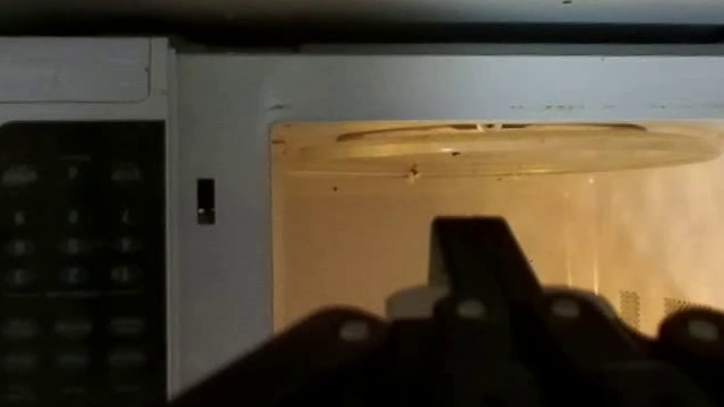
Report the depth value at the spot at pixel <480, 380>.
I'd say 10.3 cm.
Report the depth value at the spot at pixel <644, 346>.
I'd say 12.6 cm.
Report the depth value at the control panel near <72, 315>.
I'd say 36.8 cm.
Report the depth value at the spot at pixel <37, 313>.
I'd say 36.5 cm.
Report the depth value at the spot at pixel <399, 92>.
I'd say 42.8 cm.
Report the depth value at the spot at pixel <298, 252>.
I'd say 71.6 cm.
